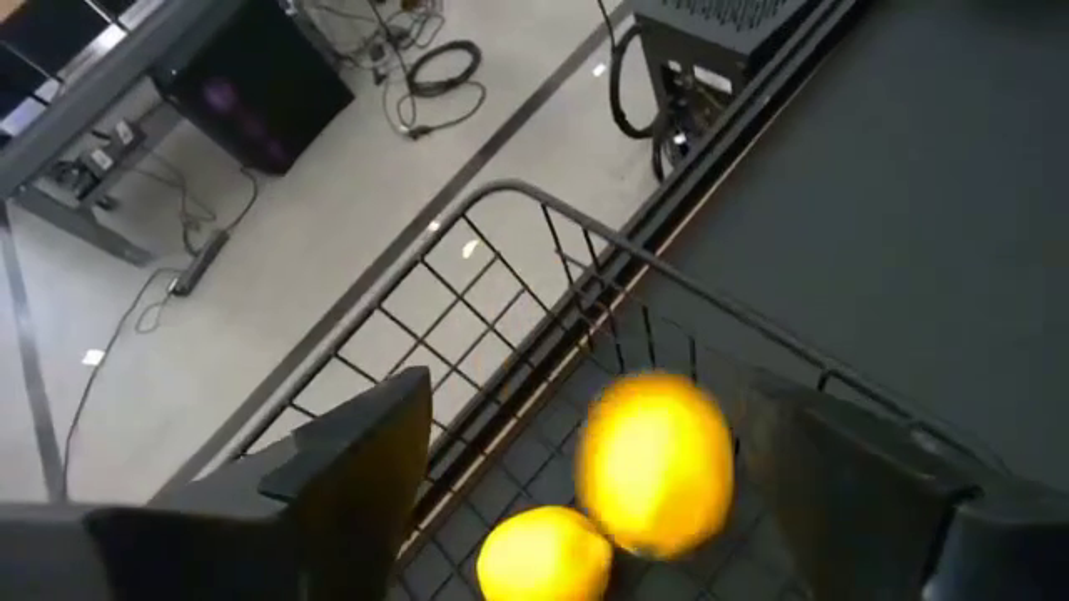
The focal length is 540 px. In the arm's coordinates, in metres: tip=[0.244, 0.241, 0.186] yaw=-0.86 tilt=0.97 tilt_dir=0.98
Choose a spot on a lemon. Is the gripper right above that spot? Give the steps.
Lemon: at (543, 561)
Where the gripper would land: (670, 505)
Gap right in the image ≈ -0.065 m
Gap up in the image ≈ -0.009 m
Image right, in the arm's axes = (cos(yaw), sin(yaw)) = (cos(-0.86), sin(-0.86)) = (0.652, -0.758)
Image up, in the arm's axes = (-sin(yaw), cos(yaw)) = (0.758, 0.652)
Move = gap right · image right + gap up · image up = -0.065 · (0.652, -0.758) + (-0.009) · (0.758, 0.652) = (-0.049, 0.043) m
Target = tip + move = (0.244, 0.241) + (-0.049, 0.043) = (0.195, 0.284) m
Length of the move = √((-0.049)² + 0.043²) = 0.065 m
Lined up (within 0.02 m)? 0.065 ≥ 0.02, so no
